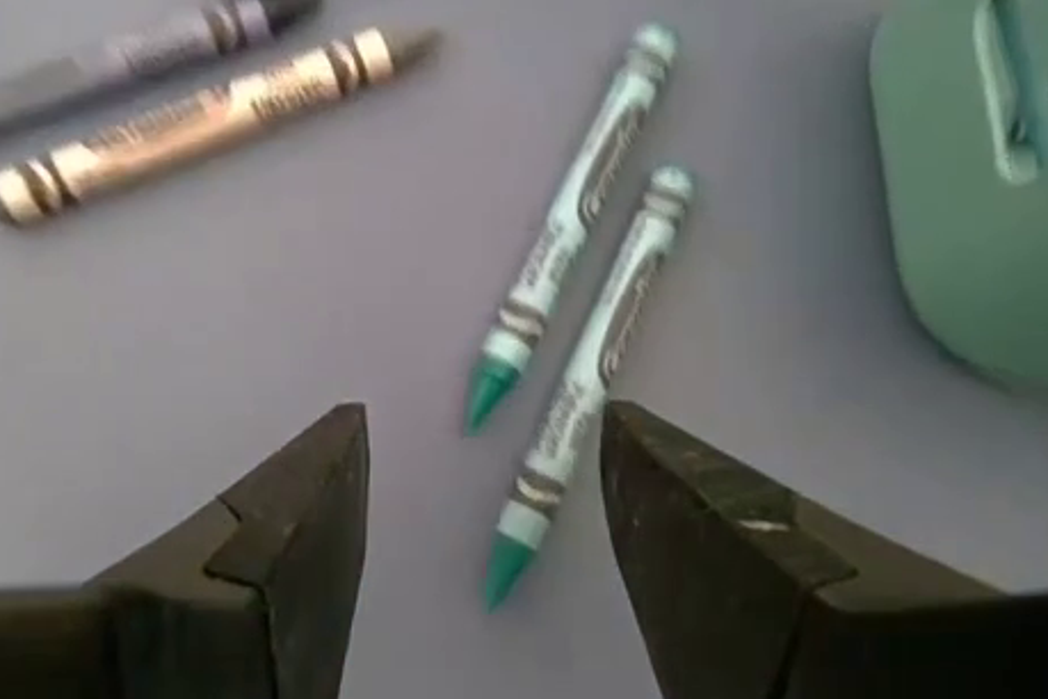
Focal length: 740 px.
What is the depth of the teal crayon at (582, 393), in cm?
14.1
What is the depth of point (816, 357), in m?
0.148
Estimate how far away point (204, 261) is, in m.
0.142
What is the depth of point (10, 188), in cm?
13.5
